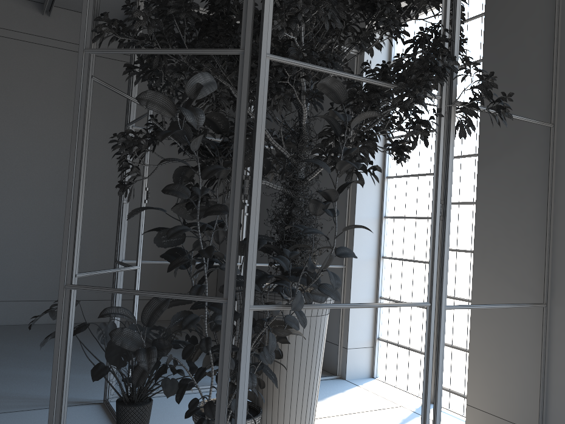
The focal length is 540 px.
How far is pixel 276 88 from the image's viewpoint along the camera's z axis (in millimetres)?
2963

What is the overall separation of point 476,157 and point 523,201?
45.9 inches

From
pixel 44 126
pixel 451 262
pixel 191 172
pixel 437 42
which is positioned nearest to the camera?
pixel 437 42

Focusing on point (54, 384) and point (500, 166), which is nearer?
point (54, 384)

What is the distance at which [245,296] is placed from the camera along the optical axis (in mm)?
2335

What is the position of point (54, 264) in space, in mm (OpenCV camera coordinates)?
(-3109, 715, 7404)

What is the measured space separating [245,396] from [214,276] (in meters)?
6.25

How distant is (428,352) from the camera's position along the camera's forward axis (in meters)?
2.86

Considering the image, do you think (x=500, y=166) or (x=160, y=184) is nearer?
(x=500, y=166)

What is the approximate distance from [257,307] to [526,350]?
6.80ft

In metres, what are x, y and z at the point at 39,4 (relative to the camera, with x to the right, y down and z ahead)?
(-3.28, -2.80, 7.29)

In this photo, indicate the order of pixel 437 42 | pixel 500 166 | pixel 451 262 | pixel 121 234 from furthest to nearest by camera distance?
pixel 451 262, pixel 121 234, pixel 500 166, pixel 437 42

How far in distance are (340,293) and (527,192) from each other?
2525 millimetres

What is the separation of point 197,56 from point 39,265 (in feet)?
17.5

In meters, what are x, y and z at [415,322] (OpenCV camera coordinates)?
(1.28, 1.06, 5.17)

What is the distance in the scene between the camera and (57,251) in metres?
7.42

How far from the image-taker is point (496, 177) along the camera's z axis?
3.77m

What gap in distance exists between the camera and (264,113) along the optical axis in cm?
239

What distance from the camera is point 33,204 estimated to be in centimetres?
727

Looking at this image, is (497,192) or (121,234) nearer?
(497,192)

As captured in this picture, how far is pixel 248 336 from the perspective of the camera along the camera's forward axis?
2356 millimetres

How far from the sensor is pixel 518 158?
3.62 meters

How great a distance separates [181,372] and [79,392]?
1676 millimetres
